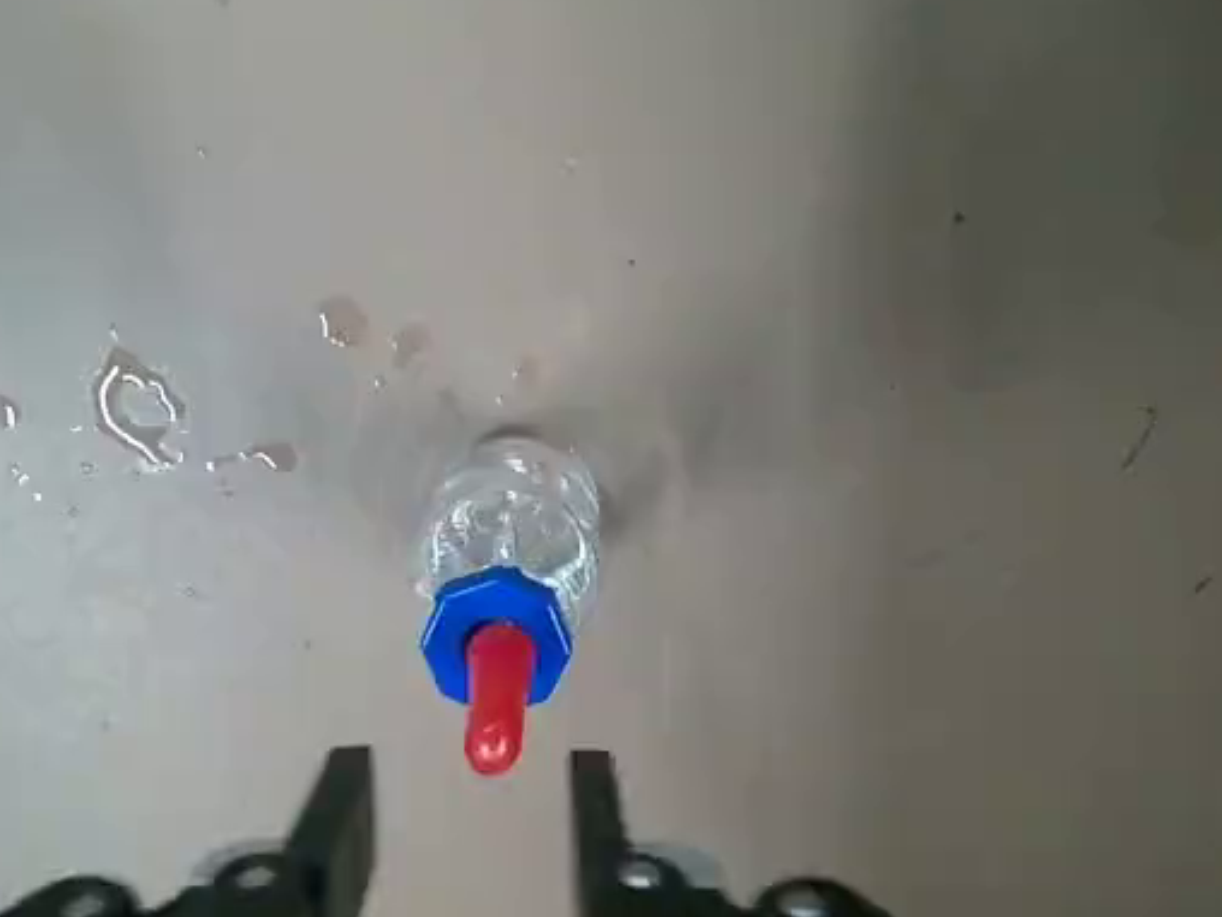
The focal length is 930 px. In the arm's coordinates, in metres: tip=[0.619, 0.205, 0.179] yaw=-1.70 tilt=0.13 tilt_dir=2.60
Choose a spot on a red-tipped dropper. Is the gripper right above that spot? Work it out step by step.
Red-tipped dropper: pixel (503, 655)
Where the gripper would land: (496, 674)
Gap right in the image ≈ 0.001 m
Gap up in the image ≈ -0.001 m
Image right, in the arm's axes = (cos(yaw), sin(yaw)) = (cos(-1.70), sin(-1.70)) = (-0.129, -0.992)
Image up, in the arm's axes = (-sin(yaw), cos(yaw)) = (0.992, -0.129)
Move = gap right × image right + gap up × image up = 0.001 × (-0.129, -0.992) + (-0.001) × (0.992, -0.129) = (-0.001, -0.001) m
New position = tip + move = (0.619, 0.205) + (-0.001, -0.001) = (0.618, 0.204) m
Length of the move = √((-0.001)² + (-0.001)²) = 0.001 m
Lined up (within 0.02 m)? 0.001 < 0.02, so yes
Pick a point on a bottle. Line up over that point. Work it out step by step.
Bottle: pixel (508, 557)
Where the gripper would land: (496, 674)
Gap right in the image ≈ 0.000 m
Gap up in the image ≈ 0.012 m
Image right, in the arm's axes = (cos(yaw), sin(yaw)) = (cos(-1.70), sin(-1.70)) = (-0.129, -0.992)
Image up, in the arm's axes = (-sin(yaw), cos(yaw)) = (0.992, -0.129)
Move = gap right × image right + gap up × image up = 0.000 × (-0.129, -0.992) + 0.012 × (0.992, -0.129) = (0.012, -0.002) m
New position = tip + move = (0.619, 0.205) + (0.012, -0.002) = (0.631, 0.203) m
Length of the move = √(0.012² + (-0.002)²) = 0.012 m
Lined up to begin with (within 0.02 m)? 0.012 < 0.02, so yes
